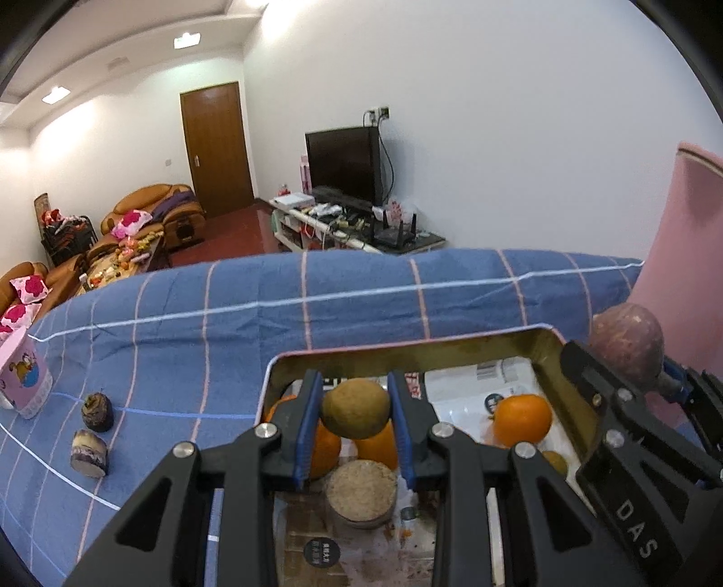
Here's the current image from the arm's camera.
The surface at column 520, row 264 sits 21.9 cm from the camera.
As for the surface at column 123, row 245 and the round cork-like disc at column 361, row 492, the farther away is the surface at column 123, row 245.
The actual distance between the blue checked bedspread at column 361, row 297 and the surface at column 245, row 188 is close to 435.7 cm.
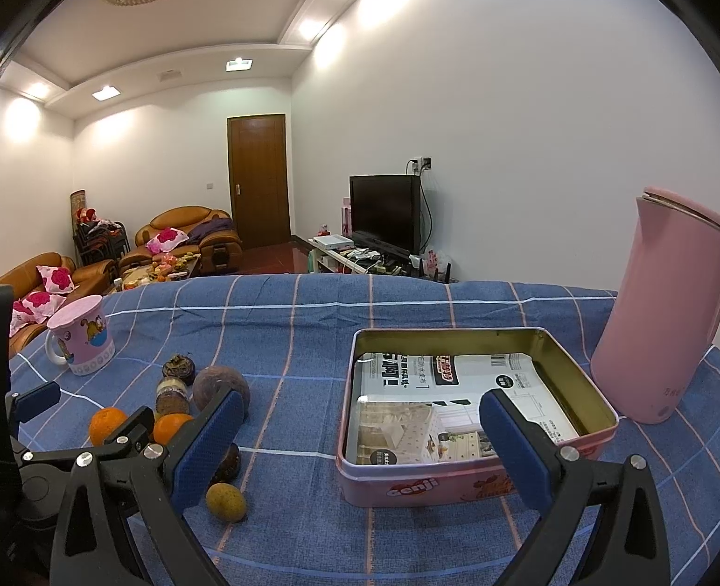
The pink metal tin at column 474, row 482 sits 13.2 cm from the camera.
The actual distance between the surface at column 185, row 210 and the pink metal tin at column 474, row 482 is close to 416.0 cm.
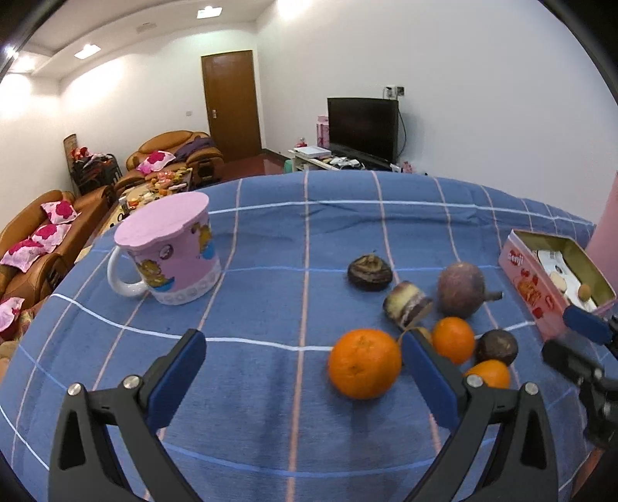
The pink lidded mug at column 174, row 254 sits 17.9 cm from the camera.
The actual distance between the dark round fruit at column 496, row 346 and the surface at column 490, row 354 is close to 0.8 cm.
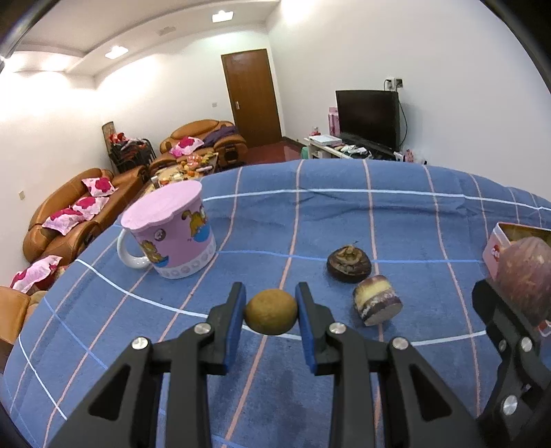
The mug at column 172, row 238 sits 19.4 cm from the camera.
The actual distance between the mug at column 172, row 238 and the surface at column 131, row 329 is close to 10.7 cm.
